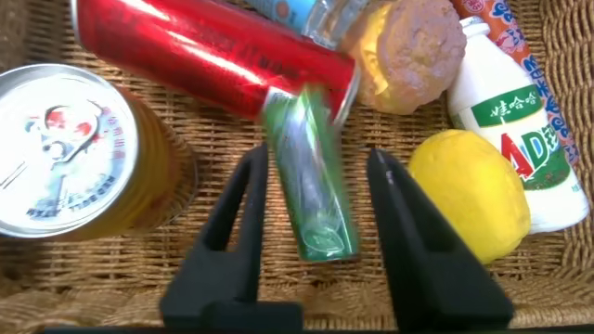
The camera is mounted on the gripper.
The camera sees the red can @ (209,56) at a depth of 15.4 centimetres.
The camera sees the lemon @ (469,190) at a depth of 15.9 centimetres.
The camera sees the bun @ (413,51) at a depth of 17.4 centimetres.
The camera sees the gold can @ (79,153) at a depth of 10.3 centimetres.
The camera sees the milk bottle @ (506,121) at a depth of 18.7 centimetres.
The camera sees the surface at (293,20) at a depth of 18.4 centimetres.
